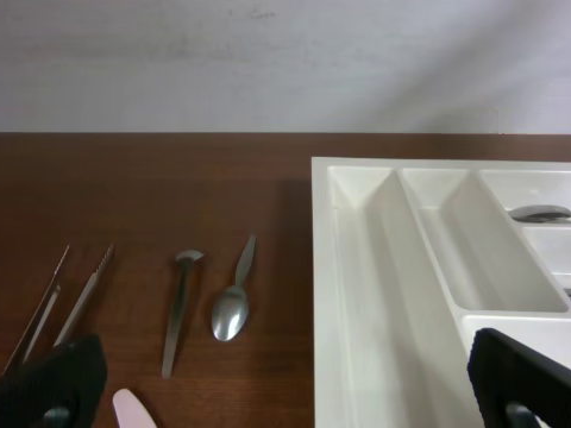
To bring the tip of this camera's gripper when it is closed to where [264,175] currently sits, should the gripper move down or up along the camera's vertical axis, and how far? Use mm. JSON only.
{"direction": "up", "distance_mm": 84}

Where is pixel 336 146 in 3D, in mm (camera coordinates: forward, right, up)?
(574, 75, 100)

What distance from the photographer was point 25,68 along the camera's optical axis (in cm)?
57.4

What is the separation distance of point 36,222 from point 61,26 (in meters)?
0.30

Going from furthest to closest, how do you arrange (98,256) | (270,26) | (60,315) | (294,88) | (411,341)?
(294,88), (270,26), (98,256), (60,315), (411,341)

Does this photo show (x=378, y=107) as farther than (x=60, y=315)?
Yes

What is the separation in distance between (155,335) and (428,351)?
20.6cm

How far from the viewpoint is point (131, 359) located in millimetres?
281

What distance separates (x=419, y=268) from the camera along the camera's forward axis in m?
0.32

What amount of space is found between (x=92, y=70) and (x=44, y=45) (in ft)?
0.23

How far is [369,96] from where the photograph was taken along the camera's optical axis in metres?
0.59

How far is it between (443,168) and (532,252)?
0.14 meters

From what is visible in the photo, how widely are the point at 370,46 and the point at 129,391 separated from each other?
0.52 metres

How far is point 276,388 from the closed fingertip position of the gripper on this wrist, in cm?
18.7

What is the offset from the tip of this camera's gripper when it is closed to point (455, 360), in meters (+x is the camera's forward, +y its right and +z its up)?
(0.149, 0.108, -0.060)

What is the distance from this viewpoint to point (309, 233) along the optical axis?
402mm

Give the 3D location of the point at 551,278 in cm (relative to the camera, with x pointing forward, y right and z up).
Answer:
(28.0, 19.6, -4.8)

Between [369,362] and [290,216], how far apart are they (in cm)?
18.8

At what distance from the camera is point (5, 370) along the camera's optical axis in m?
0.27

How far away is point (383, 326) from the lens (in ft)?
1.01

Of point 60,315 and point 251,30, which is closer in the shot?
point 60,315

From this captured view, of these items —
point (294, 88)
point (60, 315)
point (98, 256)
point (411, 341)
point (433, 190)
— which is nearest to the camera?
point (411, 341)

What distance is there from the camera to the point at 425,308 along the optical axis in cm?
29.5

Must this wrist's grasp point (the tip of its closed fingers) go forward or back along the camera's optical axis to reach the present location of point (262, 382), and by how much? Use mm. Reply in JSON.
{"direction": "forward", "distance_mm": 171}

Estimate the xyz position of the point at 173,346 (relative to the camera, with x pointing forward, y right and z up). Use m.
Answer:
(0.288, -0.084, -0.099)

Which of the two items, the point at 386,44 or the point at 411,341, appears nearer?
the point at 411,341

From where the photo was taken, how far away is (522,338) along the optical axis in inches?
10.04
